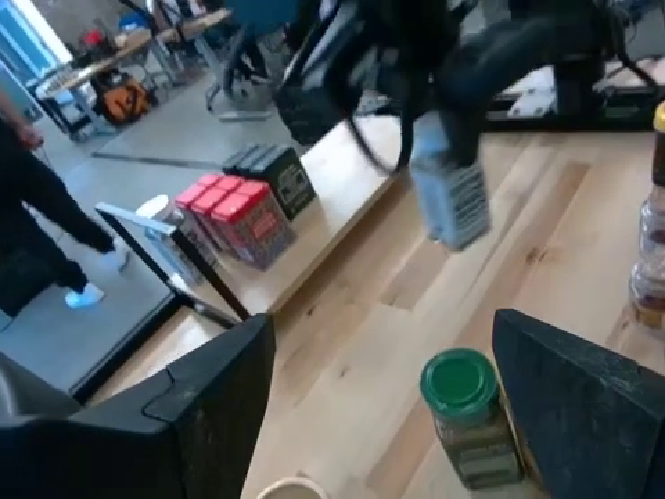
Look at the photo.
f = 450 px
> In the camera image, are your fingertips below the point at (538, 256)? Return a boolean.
True
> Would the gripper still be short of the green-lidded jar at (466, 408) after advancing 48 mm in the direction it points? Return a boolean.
True
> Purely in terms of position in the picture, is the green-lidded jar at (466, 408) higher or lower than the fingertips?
Lower
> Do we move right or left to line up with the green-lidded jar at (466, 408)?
right
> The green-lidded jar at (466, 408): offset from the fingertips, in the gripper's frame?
60 mm to the right, 108 mm down, 105 mm forward
